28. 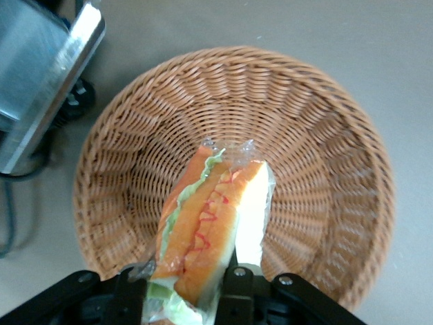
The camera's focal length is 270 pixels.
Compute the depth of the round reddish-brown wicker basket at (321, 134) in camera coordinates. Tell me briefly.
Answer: 26.3 centimeters from the camera.
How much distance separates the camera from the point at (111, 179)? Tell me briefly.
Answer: Approximately 27.1 centimeters.
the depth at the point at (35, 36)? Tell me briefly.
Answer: Estimated at 23.0 centimeters.
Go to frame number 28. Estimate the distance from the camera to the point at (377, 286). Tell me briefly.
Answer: Around 30.0 centimeters.
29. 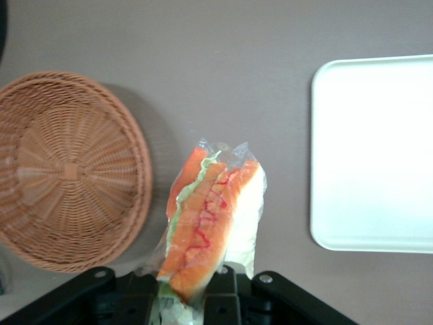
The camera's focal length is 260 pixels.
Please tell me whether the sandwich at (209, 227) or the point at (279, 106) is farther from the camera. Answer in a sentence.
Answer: The point at (279, 106), it's more distant.
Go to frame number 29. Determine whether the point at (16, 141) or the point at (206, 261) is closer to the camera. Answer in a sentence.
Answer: Pretty sure it's the point at (206, 261).
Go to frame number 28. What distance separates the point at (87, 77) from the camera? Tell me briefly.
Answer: Close to 29.1 centimeters.
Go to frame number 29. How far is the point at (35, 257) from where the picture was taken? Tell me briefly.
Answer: Maybe 39.8 centimeters.
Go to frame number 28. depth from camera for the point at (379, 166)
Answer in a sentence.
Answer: I'd say 23.0 centimeters.
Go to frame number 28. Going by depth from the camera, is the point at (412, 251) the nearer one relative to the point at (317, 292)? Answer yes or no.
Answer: No.
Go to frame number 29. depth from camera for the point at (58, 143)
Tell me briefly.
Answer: Somewhere near 41.0 centimeters.
